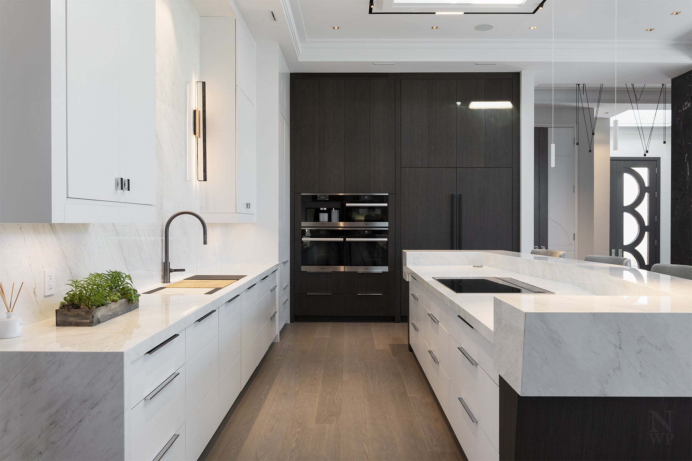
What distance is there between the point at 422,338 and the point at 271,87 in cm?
278

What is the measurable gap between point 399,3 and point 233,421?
344cm

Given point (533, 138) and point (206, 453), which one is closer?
point (206, 453)

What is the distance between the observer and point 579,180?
631cm

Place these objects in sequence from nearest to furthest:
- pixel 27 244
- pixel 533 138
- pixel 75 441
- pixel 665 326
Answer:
pixel 665 326
pixel 75 441
pixel 27 244
pixel 533 138

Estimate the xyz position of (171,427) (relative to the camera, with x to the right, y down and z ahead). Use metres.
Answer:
(-0.65, 0.73, 1.61)

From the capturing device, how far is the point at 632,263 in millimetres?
7203

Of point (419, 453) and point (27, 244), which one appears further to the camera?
point (419, 453)

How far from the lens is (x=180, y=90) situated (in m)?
3.11

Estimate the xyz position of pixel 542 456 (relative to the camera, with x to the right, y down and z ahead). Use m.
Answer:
(0.52, 0.60, 1.15)

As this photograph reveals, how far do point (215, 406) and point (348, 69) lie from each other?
4002mm

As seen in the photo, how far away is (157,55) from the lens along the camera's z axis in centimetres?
268

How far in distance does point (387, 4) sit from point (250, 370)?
3179mm

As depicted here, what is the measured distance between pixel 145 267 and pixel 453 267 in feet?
7.89

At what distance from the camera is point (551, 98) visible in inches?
240

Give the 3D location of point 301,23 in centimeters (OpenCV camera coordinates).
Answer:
(-43, -204, 425)

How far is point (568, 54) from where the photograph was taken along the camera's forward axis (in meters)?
4.72

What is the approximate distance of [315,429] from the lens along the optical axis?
95.3 inches

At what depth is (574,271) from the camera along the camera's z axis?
2.42 meters

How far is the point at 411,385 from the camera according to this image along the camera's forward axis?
3076 millimetres

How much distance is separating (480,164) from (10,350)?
4.71m

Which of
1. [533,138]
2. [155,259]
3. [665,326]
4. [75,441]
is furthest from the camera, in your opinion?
[533,138]
